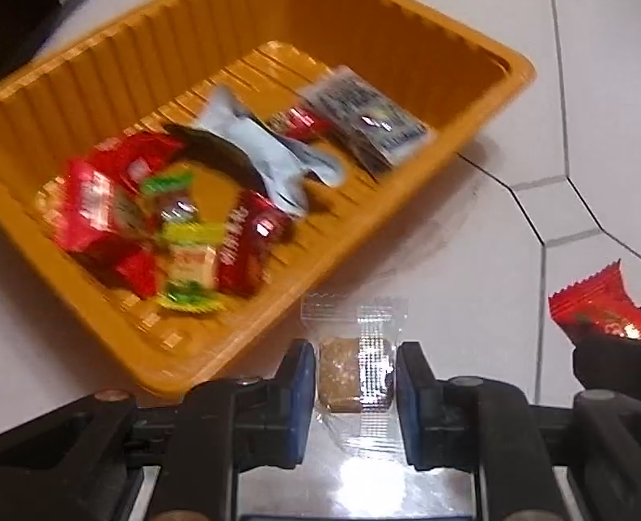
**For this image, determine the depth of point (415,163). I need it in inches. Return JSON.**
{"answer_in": 10.8}

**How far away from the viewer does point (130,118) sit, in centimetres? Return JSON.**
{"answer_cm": 36.4}

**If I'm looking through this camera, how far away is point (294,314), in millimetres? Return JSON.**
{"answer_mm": 302}

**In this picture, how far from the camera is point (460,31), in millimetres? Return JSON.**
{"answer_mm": 339}

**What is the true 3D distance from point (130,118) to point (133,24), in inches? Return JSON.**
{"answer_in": 2.4}

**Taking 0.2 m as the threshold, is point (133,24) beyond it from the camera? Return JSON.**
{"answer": true}

